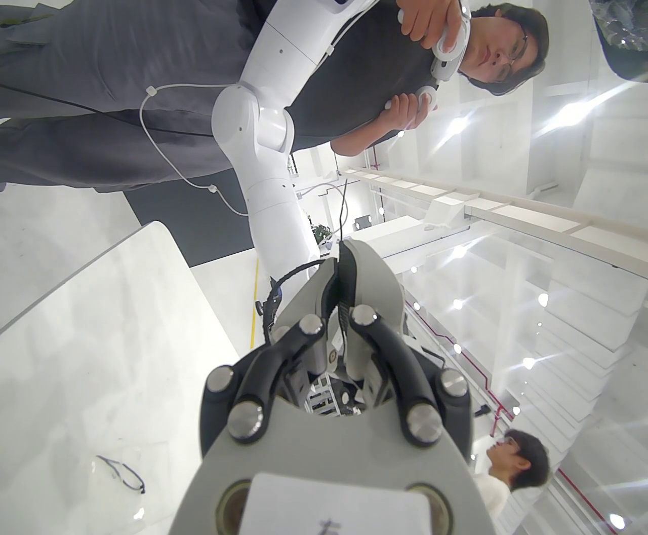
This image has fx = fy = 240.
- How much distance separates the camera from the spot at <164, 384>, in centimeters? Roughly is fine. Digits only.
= 43
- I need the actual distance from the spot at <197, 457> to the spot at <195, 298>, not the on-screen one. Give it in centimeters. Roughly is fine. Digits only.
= 37
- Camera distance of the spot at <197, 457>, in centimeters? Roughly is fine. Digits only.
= 44
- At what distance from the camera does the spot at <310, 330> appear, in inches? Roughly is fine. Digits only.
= 3
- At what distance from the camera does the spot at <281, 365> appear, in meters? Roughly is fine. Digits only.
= 0.07
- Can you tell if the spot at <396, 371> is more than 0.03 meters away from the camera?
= Yes
